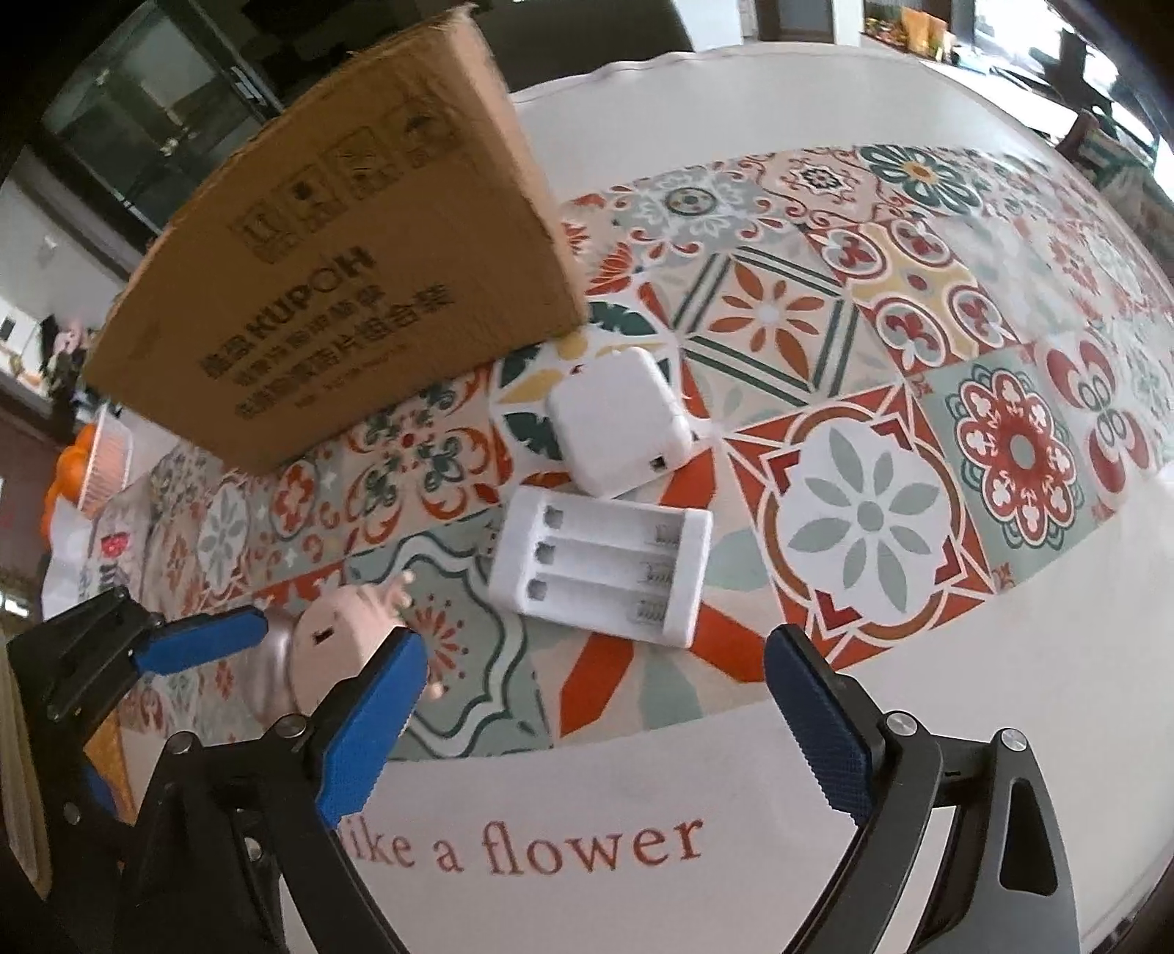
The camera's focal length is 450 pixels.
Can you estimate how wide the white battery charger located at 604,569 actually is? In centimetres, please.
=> 5 centimetres
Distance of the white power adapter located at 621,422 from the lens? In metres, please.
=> 0.15 metres
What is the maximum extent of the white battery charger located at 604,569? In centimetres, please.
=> 7 centimetres
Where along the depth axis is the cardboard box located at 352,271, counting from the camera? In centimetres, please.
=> 13 centimetres
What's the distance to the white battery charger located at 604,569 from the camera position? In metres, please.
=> 0.16 metres
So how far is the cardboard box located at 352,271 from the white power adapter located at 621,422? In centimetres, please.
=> 11 centimetres
